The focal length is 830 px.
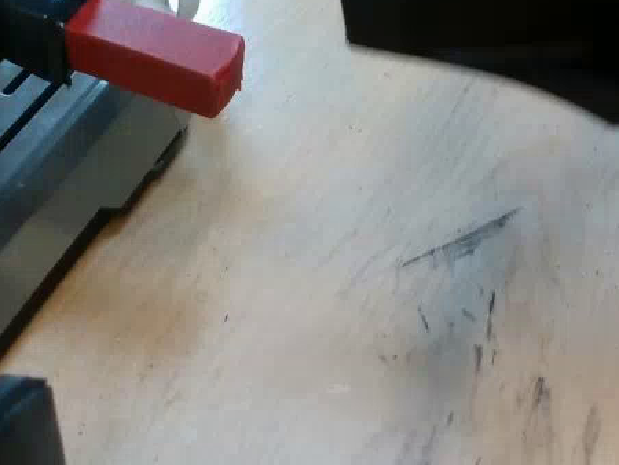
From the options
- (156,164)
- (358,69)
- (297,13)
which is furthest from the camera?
(297,13)

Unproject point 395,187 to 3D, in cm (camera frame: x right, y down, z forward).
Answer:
(4.2, -2.2, 41.0)

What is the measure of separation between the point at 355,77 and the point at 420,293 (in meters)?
0.151

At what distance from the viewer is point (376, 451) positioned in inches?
12.54

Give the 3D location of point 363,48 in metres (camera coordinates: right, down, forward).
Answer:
(0.013, -0.043, 0.195)

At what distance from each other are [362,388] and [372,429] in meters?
0.019

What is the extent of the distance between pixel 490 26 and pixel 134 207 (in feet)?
0.829

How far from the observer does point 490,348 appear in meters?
0.350

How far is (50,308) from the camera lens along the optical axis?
0.360 metres

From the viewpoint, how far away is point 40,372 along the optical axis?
340mm

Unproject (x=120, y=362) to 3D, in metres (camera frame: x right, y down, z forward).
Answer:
(-0.077, 0.053, 0.343)

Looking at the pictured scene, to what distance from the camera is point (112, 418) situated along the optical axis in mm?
326

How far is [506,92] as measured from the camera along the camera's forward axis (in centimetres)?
45.9

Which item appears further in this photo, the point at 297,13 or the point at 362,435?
the point at 297,13

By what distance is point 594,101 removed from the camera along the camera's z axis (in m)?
0.185

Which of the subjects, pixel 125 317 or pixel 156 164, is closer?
pixel 125 317

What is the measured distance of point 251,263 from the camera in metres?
0.377

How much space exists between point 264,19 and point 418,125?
0.123 m

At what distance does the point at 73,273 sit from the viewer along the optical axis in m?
0.372

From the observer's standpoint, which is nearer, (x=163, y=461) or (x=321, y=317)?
(x=163, y=461)

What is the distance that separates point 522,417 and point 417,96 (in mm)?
196

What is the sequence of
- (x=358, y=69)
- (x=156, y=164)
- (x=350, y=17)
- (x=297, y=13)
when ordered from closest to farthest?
(x=350, y=17) → (x=156, y=164) → (x=358, y=69) → (x=297, y=13)

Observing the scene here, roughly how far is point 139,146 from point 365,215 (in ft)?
0.357
